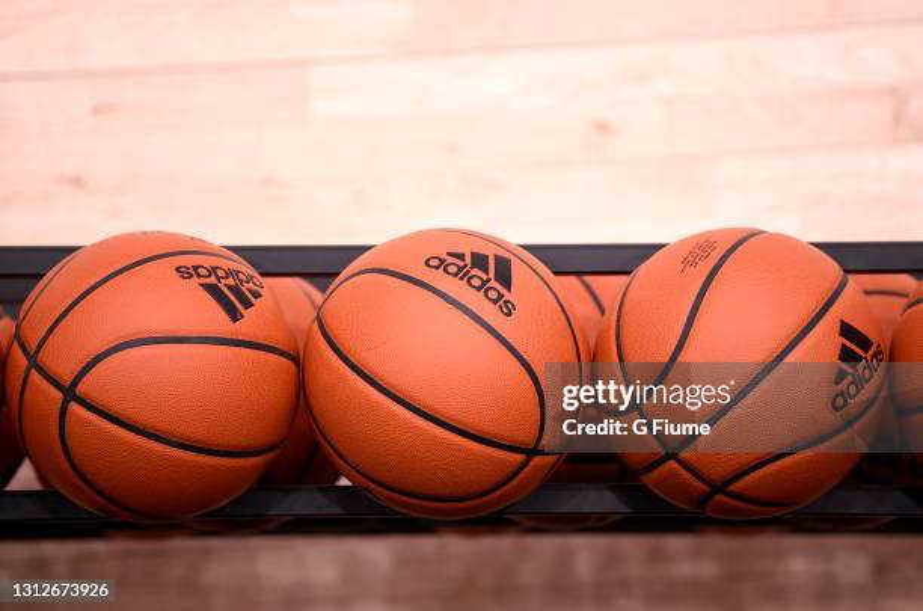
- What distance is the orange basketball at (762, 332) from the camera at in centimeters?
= 101.0
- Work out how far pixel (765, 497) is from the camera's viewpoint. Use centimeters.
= 104.8
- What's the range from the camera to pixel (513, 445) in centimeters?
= 102.9
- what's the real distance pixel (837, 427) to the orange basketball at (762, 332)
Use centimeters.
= 10.4
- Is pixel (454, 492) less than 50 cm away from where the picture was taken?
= no
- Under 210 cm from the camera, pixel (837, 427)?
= yes
